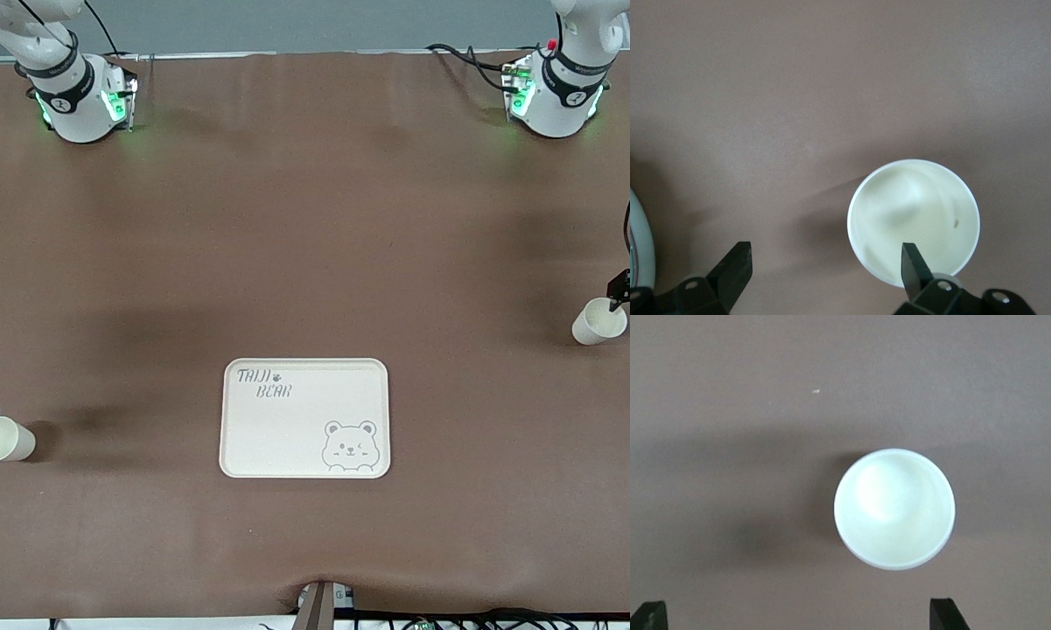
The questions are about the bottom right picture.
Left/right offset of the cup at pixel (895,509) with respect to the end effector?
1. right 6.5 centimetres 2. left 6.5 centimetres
1
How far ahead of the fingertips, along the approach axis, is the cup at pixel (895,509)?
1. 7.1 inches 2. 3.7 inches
1
